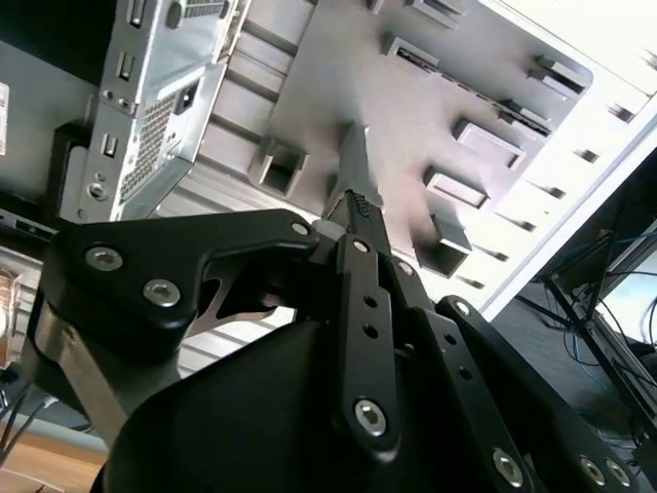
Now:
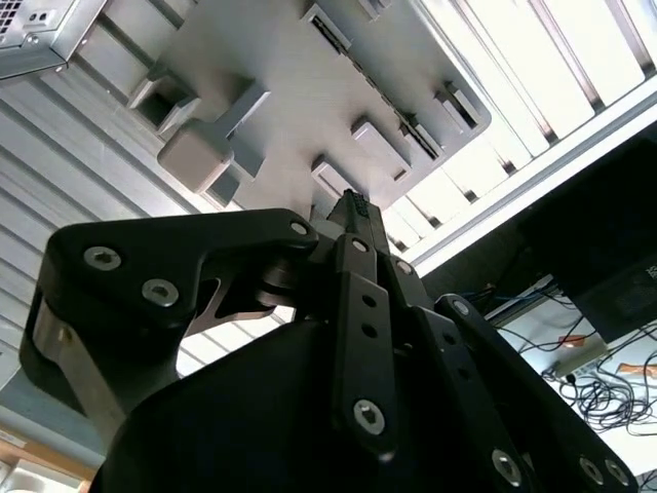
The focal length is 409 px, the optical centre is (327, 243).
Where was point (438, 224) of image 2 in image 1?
[561, 194]
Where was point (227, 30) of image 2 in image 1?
[318, 88]
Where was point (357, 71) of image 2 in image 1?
[448, 80]
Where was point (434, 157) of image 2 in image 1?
[546, 133]
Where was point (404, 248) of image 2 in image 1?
[532, 227]
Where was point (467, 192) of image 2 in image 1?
[584, 153]
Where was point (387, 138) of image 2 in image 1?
[491, 130]
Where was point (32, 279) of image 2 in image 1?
[201, 351]
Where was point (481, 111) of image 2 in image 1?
[582, 72]
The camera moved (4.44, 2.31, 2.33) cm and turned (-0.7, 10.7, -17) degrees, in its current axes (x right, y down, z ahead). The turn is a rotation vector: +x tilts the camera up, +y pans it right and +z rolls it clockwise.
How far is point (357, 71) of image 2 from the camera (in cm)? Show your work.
Same point in image 1: (448, 80)
Lens distortion: small
Corrected for the turn = (448, 80) rotated by (0.7, -10.7, 17) degrees = (410, 112)
Parallax in x = 410 - 357 = 53 px
Pixels from centre = 410 - 327 = 83 px
Depth = (focal length * move right - pixels from centre * move ahead) / parallax = (409 * 4.44 - 83 * 2.33) / 53 = (1815.96 - 193.39) / 53 = 1622.57 / 53 = 30.6 cm
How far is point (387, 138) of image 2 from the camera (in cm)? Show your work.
Same point in image 1: (491, 130)
Lens distortion: small
Corrected for the turn = (491, 130) rotated by (0.7, -10.7, 17) degrees = (433, 171)
Parallax in x = 433 - 387 = 46 px
Pixels from centre = 433 - 327 = 106 px
Depth = (focal length * move right - pixels from centre * move ahead) / parallax = (409 * 4.44 - 106 * 2.33) / 46 = (1815.96 - 246.98) / 46 = 1568.98 / 46 = 34.1 cm
